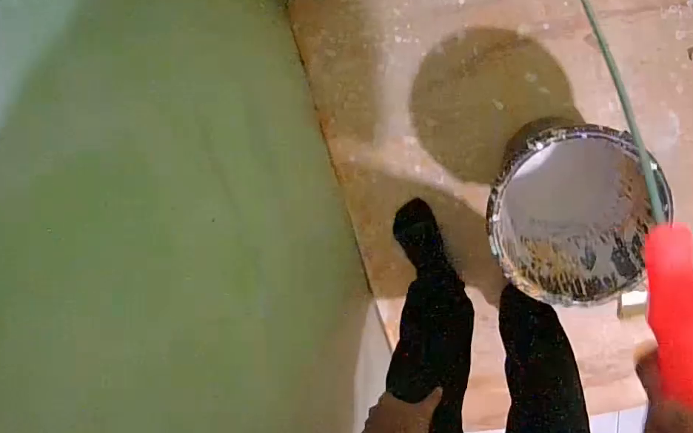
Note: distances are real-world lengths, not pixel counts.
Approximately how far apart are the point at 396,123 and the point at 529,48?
1.042 feet

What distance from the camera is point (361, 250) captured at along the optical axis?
3.537 ft

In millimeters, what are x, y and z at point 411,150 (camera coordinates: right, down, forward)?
(136, -141, 959)

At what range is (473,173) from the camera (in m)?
0.93

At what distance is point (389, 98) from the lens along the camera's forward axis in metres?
0.93

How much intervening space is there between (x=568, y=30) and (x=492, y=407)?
36.85 inches

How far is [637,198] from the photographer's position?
0.66m

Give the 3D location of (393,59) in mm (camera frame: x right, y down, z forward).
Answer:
(89, -322, 896)

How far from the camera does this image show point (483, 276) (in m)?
0.99

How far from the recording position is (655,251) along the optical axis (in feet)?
0.62

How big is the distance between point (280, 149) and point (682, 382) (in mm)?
729

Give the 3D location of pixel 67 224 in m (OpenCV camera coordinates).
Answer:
(-0.320, 0.002, 0.452)

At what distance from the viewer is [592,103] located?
0.80 metres

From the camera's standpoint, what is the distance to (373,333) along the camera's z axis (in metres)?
1.06

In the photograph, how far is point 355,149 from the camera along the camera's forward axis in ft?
3.27

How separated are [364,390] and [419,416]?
1.376 ft
